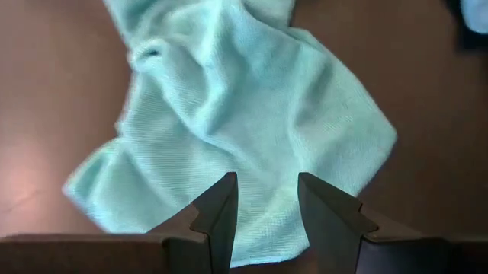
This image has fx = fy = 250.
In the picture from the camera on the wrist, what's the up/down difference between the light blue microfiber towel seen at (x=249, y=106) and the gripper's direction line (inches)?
up 0.7
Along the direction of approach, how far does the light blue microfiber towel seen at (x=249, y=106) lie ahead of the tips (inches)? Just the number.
3.1
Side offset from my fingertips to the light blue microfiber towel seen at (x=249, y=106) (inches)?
left 0.3
